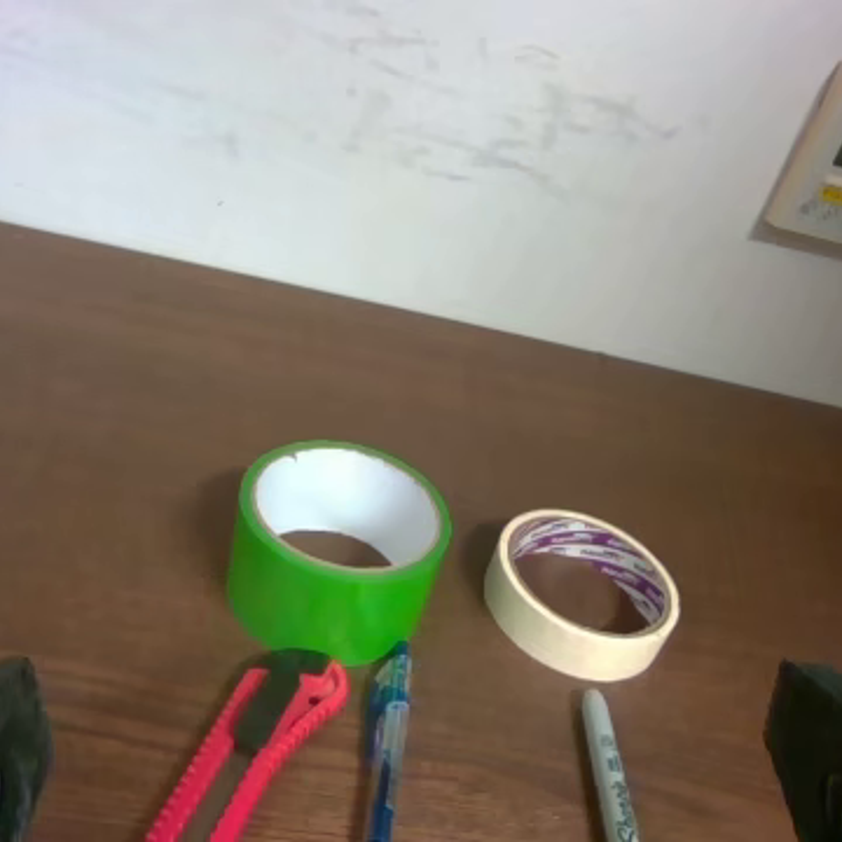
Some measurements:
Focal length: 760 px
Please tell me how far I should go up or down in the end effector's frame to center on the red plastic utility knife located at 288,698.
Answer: down by 0.137 m
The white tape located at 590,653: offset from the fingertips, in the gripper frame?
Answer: right by 0.075 m, down by 0.159 m, forward by 0.187 m
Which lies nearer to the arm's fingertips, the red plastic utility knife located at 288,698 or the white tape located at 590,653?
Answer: red plastic utility knife
